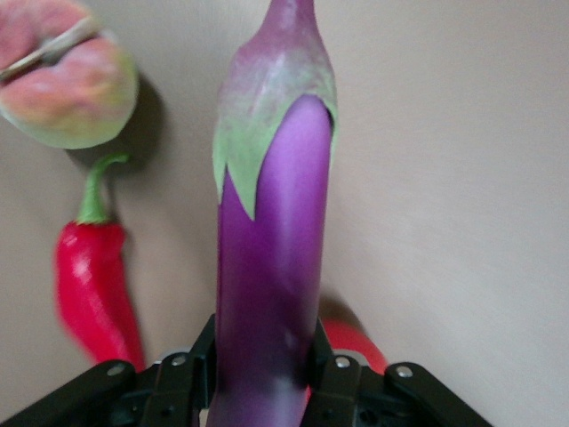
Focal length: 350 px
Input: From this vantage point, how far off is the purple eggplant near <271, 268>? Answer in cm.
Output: The purple eggplant near <271, 268> sits about 10.1 centimeters away.
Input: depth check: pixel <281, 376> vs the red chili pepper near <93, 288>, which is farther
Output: The farther one is the red chili pepper near <93, 288>.
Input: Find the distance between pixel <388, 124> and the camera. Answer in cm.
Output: That's 20.7 centimeters.
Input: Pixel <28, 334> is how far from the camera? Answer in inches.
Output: Its depth is about 10.1 inches.
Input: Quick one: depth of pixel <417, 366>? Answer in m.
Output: Around 0.116 meters.
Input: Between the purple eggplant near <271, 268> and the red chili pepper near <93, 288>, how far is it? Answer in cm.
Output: That's roughly 15.8 centimeters.
